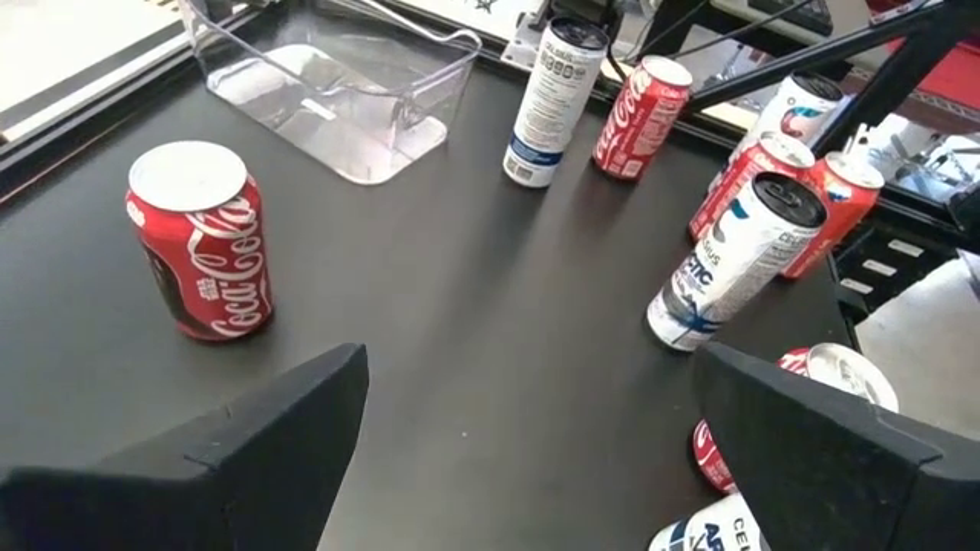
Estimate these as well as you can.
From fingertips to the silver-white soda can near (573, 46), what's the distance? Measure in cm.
37.3

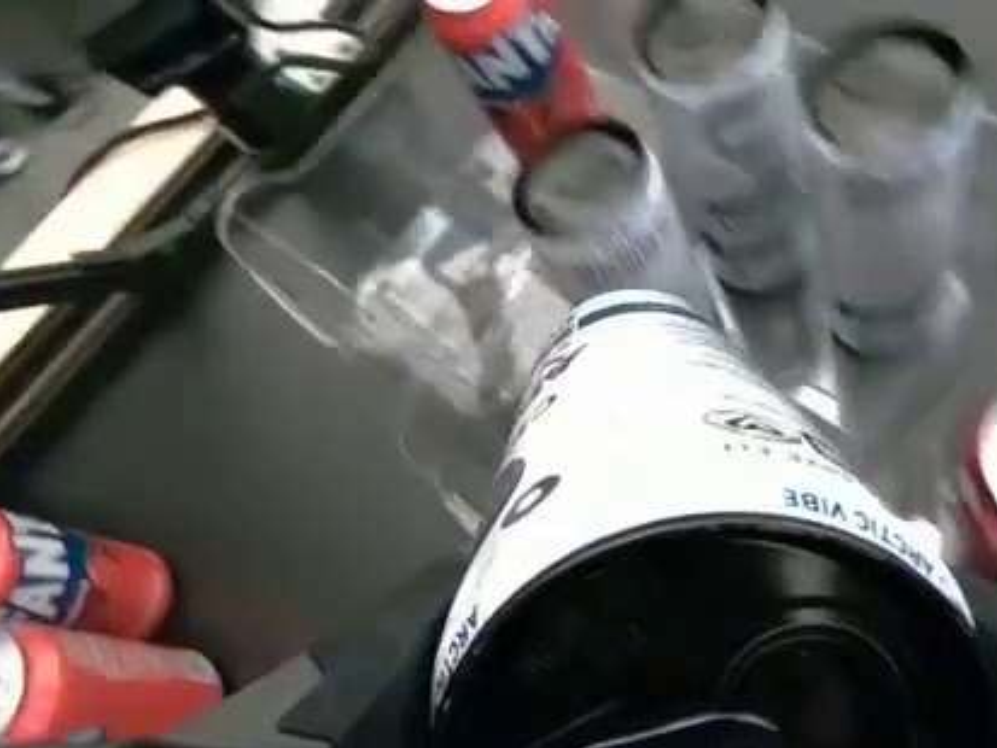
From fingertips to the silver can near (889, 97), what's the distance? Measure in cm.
21.7

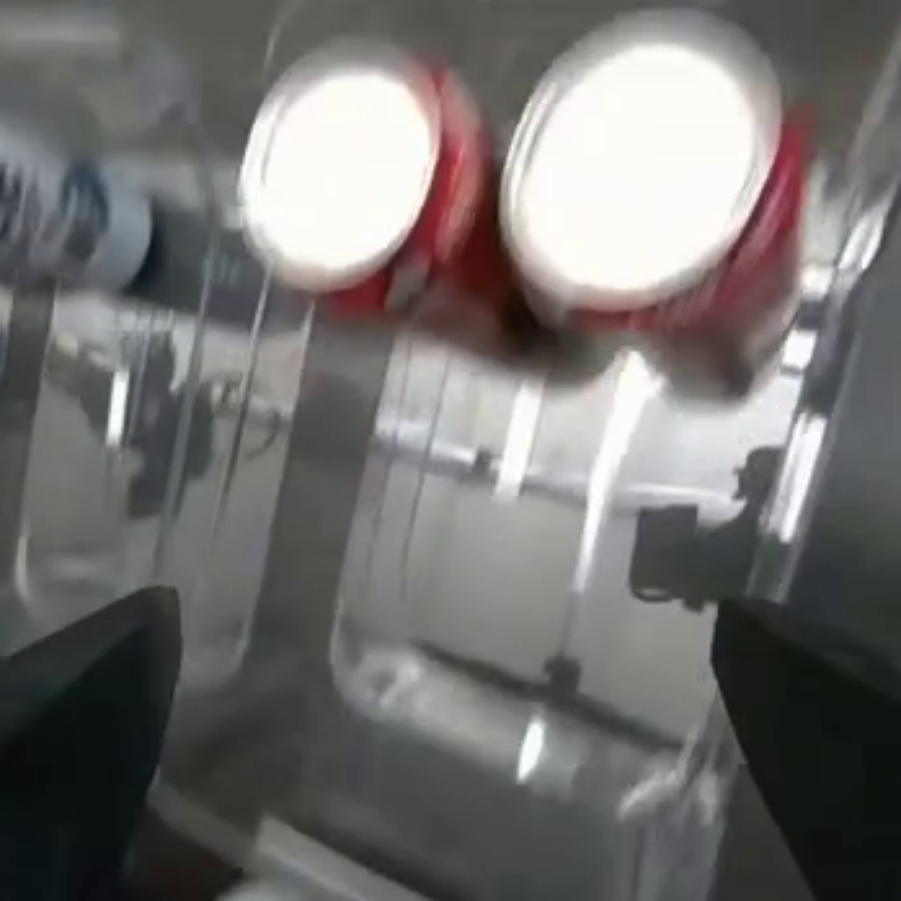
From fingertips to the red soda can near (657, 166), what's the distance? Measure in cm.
10.5

